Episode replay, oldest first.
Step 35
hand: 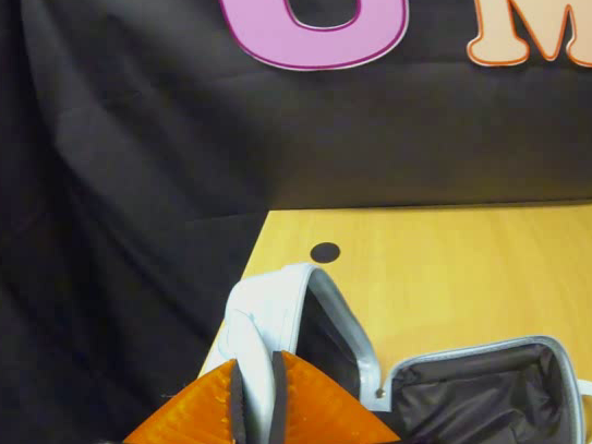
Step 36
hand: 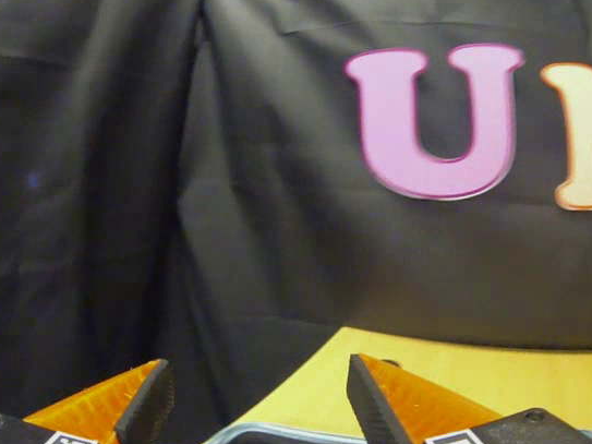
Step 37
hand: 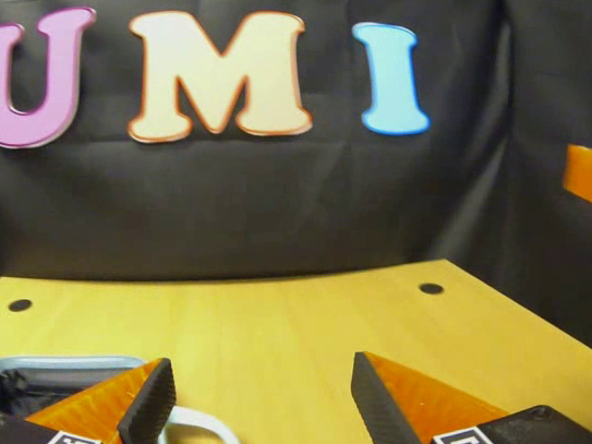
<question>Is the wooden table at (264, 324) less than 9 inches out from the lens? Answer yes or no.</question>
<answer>No.</answer>
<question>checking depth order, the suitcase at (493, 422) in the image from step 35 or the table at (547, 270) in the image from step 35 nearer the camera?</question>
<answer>The suitcase.</answer>
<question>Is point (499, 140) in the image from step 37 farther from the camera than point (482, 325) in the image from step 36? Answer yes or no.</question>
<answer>Yes.</answer>
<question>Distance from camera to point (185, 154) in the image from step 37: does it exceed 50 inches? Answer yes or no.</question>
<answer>No.</answer>
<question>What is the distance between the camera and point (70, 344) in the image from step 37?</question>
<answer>16.4 inches.</answer>
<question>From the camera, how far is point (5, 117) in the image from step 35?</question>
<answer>17.1 inches.</answer>
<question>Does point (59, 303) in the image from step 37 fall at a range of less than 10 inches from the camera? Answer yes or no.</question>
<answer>No.</answer>
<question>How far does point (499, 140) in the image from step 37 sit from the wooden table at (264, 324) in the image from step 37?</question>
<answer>29.4 inches.</answer>
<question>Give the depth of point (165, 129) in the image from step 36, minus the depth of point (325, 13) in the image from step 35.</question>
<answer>10.6 inches.</answer>
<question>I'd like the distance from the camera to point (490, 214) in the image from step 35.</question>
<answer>23.7 inches.</answer>
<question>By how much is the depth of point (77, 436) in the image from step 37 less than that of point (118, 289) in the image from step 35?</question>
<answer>25.7 inches.</answer>
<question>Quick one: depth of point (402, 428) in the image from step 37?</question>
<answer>3.1 inches.</answer>
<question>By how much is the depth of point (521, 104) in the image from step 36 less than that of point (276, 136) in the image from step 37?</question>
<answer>6.6 inches.</answer>
